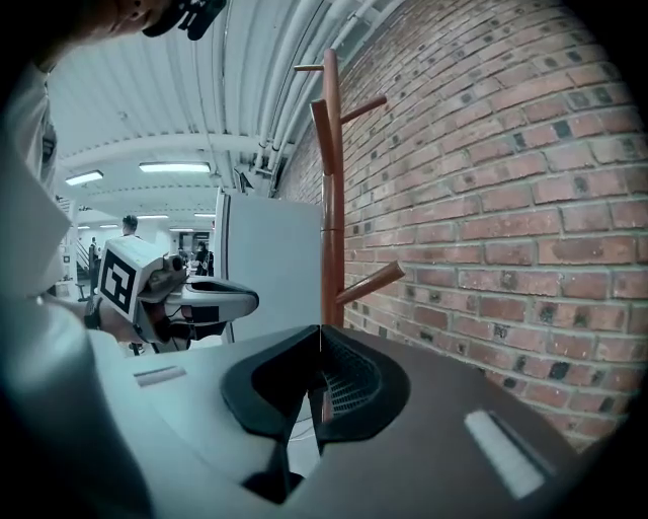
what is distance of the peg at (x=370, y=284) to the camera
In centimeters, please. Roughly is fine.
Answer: Roughly 16 cm from the viewpoint.
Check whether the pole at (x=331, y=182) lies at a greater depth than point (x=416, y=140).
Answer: No.
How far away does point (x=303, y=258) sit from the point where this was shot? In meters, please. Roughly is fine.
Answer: 0.80 m or so.
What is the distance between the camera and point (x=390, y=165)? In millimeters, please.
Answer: Depth: 480 mm.
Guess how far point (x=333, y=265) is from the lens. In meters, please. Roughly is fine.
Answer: Looks like 0.19 m.
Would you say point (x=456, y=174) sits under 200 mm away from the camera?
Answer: No.
